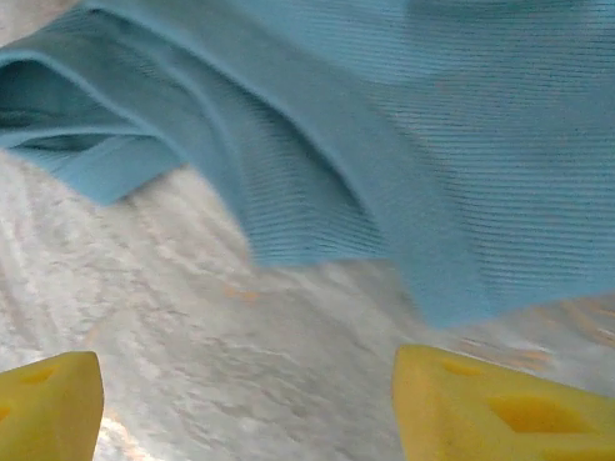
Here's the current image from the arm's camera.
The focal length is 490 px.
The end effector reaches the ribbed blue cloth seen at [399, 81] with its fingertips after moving five centimetres right, four centimetres up and eight centimetres forward.
